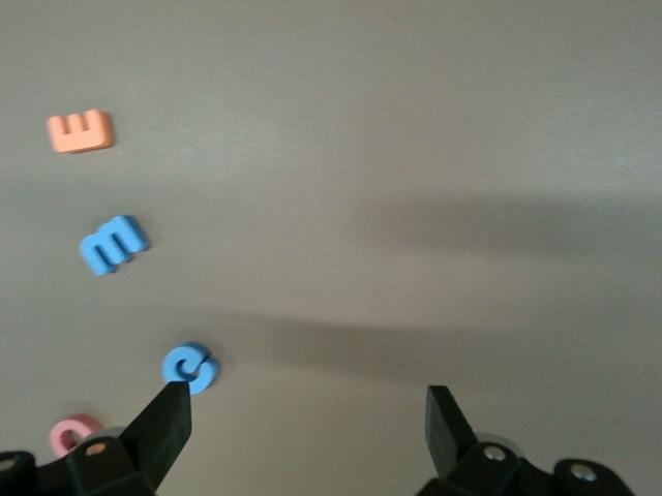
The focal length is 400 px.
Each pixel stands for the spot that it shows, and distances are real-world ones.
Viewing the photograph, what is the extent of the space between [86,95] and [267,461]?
25.4 centimetres

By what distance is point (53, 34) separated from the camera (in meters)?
0.229

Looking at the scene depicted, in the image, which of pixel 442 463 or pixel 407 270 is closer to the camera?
pixel 442 463

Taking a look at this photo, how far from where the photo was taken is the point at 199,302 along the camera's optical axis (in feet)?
0.816

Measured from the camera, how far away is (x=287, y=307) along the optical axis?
9.61 inches

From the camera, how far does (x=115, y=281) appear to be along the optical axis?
0.252m

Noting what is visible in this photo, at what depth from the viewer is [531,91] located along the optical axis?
211mm

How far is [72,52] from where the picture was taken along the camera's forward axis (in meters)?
0.230

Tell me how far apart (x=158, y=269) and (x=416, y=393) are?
0.176 m

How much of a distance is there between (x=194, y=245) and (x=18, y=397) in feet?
0.563

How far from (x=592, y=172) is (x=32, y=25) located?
1.065ft

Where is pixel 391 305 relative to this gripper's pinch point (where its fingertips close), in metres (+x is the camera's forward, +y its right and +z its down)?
(0.073, 0.044, -0.031)

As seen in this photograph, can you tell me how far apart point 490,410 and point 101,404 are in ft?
0.833

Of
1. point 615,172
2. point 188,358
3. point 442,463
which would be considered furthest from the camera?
point 188,358

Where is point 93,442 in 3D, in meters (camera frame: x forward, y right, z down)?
(0.112, -0.068, 0.054)

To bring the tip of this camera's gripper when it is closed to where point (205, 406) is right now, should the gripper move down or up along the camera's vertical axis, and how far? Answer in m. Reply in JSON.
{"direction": "down", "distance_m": 0.039}

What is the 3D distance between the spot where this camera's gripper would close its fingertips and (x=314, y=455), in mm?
118

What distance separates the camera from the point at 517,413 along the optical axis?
242 mm

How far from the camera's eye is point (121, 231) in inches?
9.35

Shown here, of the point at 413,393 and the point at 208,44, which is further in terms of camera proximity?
the point at 413,393

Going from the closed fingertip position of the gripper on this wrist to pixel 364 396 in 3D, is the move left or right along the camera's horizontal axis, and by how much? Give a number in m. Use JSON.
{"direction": "right", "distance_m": 0.029}

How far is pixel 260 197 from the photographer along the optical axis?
9.22 inches

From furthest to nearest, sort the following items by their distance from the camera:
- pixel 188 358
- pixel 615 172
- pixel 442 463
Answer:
pixel 188 358 > pixel 615 172 > pixel 442 463

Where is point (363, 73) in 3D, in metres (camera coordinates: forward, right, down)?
(0.217, 0.016, -0.097)

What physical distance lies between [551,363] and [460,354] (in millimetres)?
53

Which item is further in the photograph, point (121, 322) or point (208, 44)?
point (121, 322)

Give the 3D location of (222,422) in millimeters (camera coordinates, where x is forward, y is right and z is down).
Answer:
(262, -73, 112)
